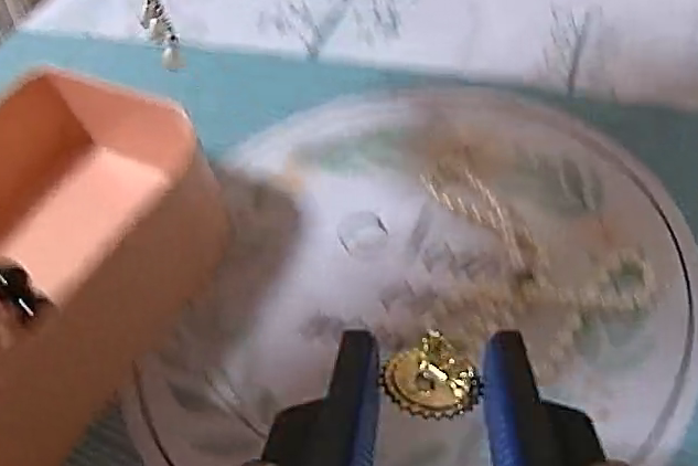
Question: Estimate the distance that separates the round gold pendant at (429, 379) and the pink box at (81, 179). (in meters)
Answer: 0.226

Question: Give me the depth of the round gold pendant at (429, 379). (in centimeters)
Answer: 12.1

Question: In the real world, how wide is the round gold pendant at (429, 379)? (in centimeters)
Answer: 1.6

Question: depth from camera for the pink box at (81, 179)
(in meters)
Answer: 0.278

